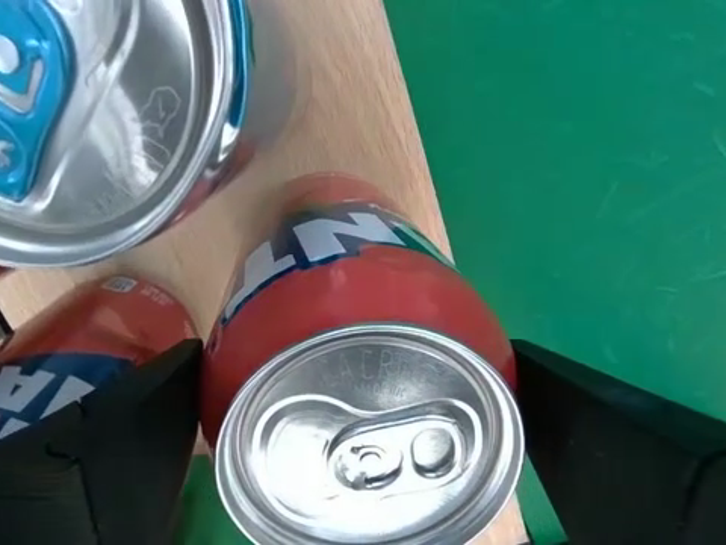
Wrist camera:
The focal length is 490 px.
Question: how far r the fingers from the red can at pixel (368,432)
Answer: Distance from the claw tips to the red can at pixel (368,432) is estimated at 0.026 m.

